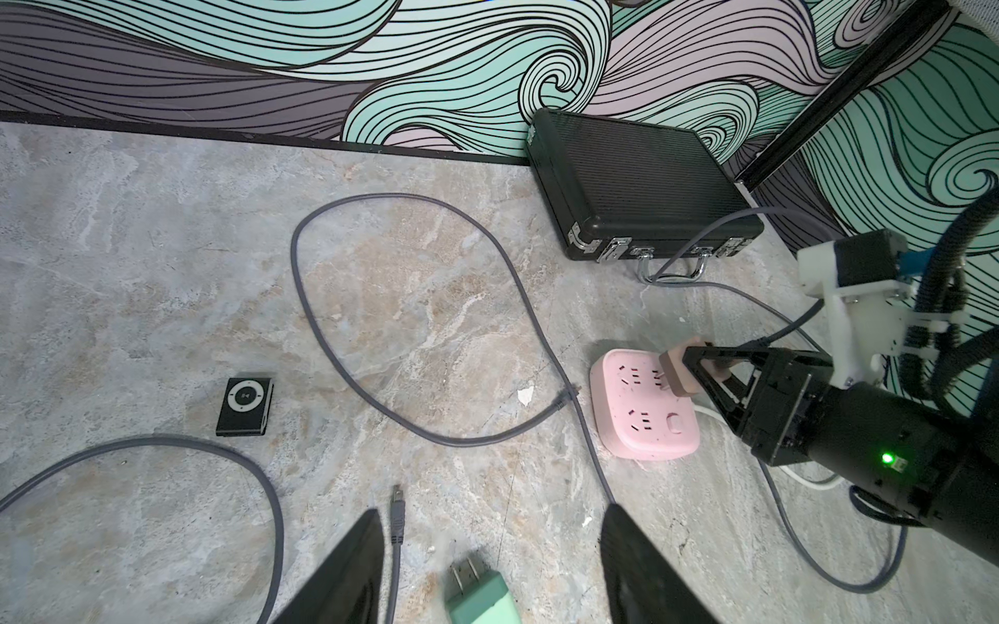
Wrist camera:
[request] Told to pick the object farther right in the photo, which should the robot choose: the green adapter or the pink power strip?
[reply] the pink power strip
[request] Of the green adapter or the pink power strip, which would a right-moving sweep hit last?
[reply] the pink power strip
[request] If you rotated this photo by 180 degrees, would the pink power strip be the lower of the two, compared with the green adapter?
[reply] yes
